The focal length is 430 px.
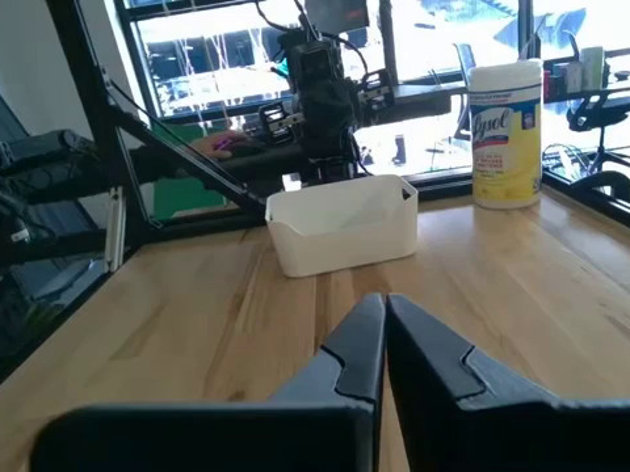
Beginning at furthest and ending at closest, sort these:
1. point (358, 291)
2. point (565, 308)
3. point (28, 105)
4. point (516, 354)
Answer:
point (28, 105)
point (358, 291)
point (565, 308)
point (516, 354)

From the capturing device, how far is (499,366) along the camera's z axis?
6.4 cm

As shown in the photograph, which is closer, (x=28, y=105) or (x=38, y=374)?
(x=38, y=374)

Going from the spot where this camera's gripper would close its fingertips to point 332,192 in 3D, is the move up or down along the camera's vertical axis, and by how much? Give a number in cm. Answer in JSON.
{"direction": "up", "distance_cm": 8.7}

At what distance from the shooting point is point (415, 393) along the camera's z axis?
0.074 meters

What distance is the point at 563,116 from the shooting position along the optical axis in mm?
3105

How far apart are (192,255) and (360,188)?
0.288 m

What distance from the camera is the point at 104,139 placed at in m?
0.713

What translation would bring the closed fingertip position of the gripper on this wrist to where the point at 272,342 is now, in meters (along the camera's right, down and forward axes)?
(-0.061, 0.087, 0.321)

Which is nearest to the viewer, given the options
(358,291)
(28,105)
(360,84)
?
(358,291)

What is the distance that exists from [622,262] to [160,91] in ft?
12.623

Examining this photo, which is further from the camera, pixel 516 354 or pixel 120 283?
pixel 120 283

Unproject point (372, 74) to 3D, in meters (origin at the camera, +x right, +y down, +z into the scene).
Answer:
(0.081, -0.226, 0.590)

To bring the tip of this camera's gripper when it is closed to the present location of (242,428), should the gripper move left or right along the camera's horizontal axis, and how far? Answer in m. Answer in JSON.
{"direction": "left", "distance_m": 0.025}

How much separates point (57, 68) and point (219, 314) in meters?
3.281

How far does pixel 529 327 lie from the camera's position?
1.228 feet

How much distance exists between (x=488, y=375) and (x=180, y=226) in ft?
2.566

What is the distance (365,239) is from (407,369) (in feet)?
1.492

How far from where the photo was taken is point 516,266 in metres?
0.479

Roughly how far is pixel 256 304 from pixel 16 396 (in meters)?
0.240

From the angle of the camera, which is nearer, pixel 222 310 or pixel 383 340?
pixel 383 340

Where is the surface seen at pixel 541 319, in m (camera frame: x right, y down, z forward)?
(0.212, 0.078, 0.381)

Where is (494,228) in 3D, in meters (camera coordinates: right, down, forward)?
(0.256, -0.010, 0.588)

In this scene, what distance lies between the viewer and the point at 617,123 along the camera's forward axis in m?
2.841

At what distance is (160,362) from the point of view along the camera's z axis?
1.412 feet

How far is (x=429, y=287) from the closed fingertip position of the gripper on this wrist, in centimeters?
38.1

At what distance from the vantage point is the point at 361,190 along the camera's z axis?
0.652 meters
